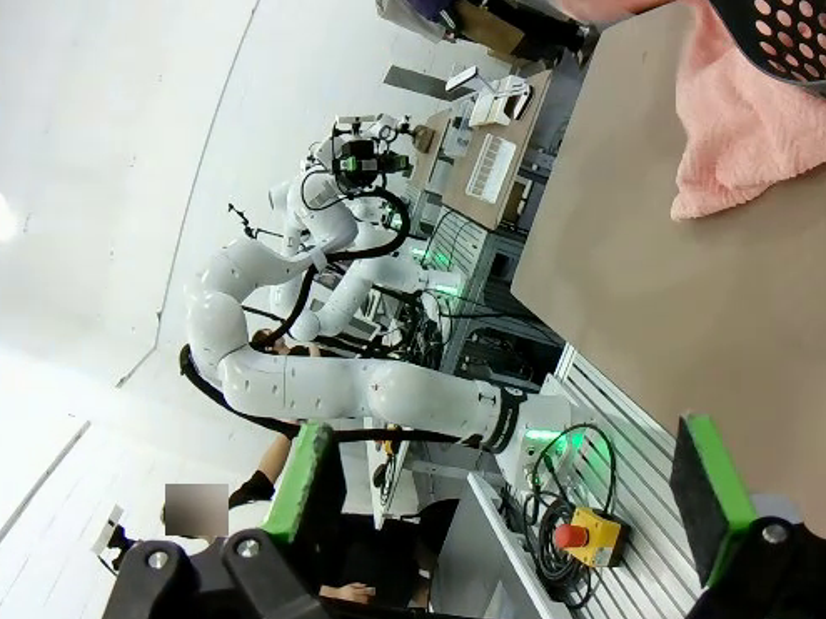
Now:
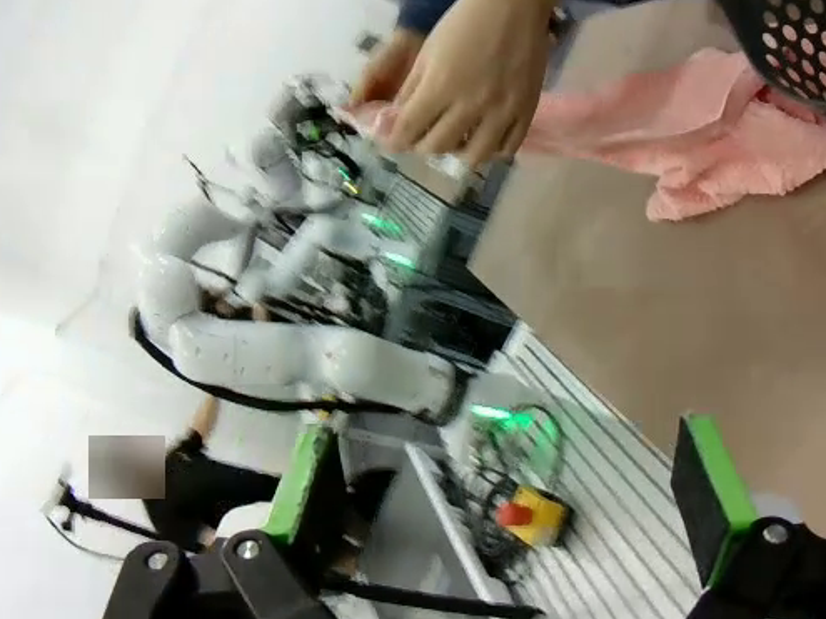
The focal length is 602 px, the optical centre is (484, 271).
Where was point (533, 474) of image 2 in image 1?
[589, 494]
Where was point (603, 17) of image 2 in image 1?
[623, 26]
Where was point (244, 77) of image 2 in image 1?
[281, 123]
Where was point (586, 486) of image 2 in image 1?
[642, 502]
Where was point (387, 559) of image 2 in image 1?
[456, 590]
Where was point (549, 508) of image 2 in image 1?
[607, 527]
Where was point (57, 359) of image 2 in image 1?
[117, 412]
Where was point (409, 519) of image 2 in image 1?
[473, 548]
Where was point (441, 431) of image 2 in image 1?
[497, 457]
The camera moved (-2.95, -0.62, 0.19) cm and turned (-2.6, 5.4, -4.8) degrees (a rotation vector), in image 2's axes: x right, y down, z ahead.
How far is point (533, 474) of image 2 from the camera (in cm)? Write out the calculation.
In image 1: (589, 494)
Lens distortion: too large to triangulate
Depth by eye ≈ 102.6 cm
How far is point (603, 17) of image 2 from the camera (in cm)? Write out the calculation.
In image 1: (623, 26)
Lens distortion: too large to triangulate
Depth by eye ≈ 111.6 cm
